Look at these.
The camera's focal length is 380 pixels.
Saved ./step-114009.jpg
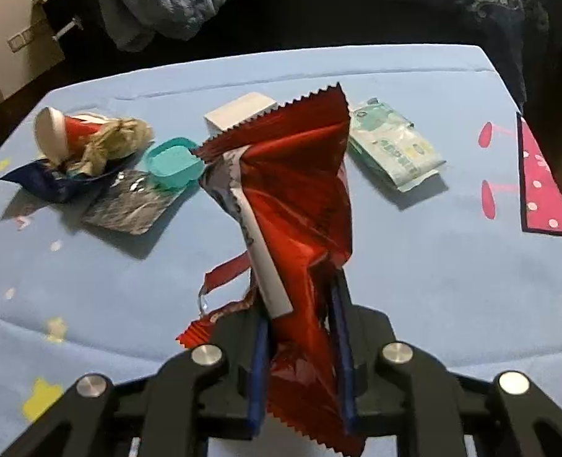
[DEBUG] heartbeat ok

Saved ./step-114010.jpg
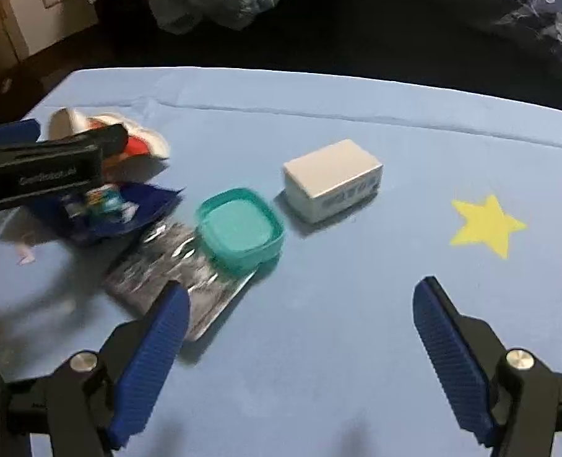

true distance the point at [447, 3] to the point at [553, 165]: 39.2 cm.
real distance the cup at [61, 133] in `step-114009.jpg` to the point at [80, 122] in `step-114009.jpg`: 2.0 cm.
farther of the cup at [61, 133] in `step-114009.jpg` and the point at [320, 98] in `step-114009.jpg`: The cup at [61, 133] in `step-114009.jpg`.
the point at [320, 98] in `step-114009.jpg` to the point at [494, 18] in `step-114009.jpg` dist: 49.2 cm.
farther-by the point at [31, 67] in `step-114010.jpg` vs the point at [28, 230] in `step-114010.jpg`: 137.1 cm.
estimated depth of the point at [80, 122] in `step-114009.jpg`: 28.3 cm.
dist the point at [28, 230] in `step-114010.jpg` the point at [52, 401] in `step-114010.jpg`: 22.4 cm.
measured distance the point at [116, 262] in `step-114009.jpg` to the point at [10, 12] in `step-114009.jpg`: 211.8 cm.
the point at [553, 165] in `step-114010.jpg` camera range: 22.5 cm.
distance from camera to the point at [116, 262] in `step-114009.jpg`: 23.5 cm.
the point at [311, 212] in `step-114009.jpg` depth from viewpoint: 10.3 cm.
